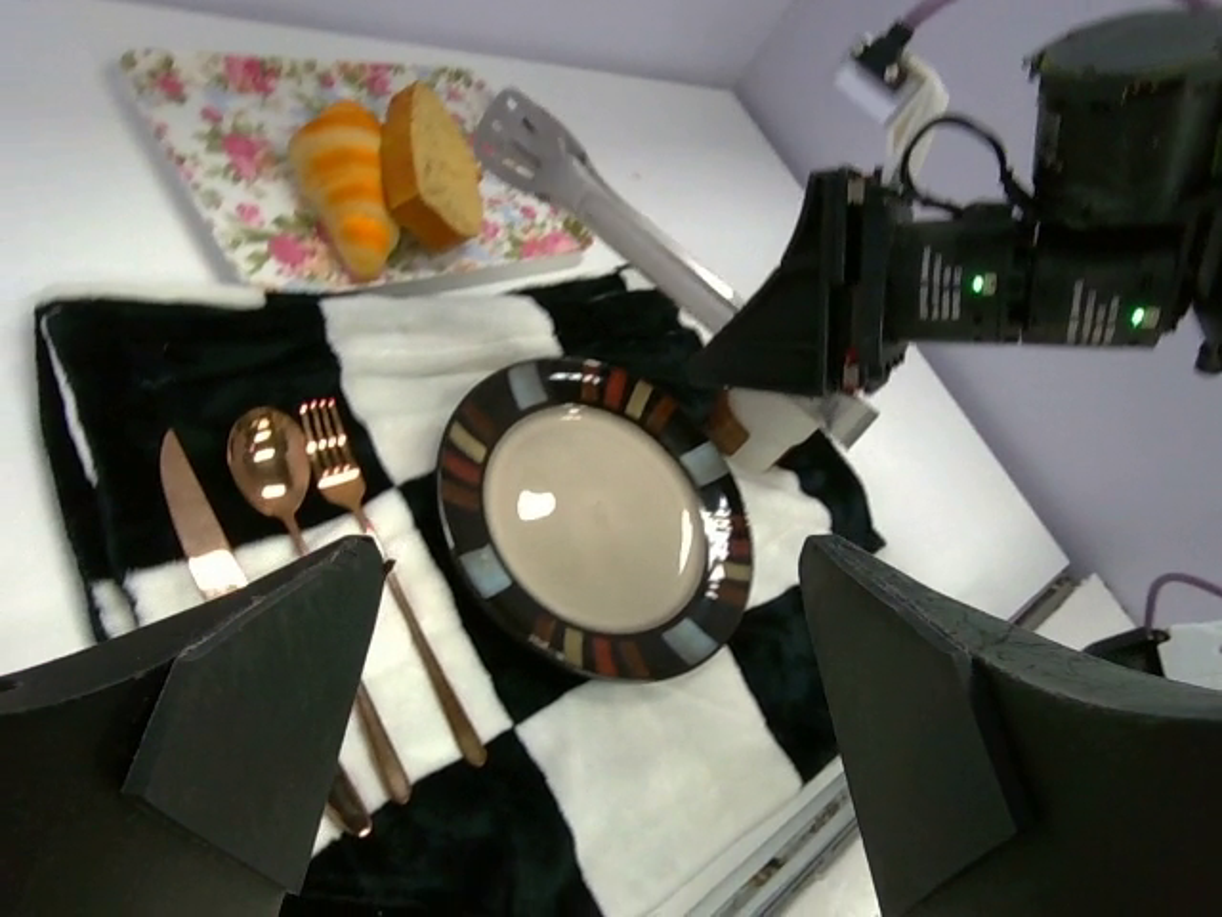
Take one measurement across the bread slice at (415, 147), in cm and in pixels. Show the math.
Real span ≈ 10.9 cm
Edges: (393, 96), (458, 243)
Span in the image = sqrt((458 - 393)^2 + (243 - 96)^2) = 161 px
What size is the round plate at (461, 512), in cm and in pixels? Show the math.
Real span ≈ 21.9 cm
Edges: (523, 361), (664, 679)
Span in the image = sqrt((664 - 523)^2 + (679 - 361)^2) = 348 px
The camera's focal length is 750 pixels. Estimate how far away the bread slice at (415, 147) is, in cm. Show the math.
Depth = focal length * real span / span in the image = 750 * 10.9 / 161 = 50.8 cm
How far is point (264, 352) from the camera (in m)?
0.418
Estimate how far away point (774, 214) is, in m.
0.839
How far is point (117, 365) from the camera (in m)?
0.369
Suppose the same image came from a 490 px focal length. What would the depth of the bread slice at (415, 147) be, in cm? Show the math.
Depth = focal length * real span / span in the image = 490 * 10.9 / 161 = 33.2 cm
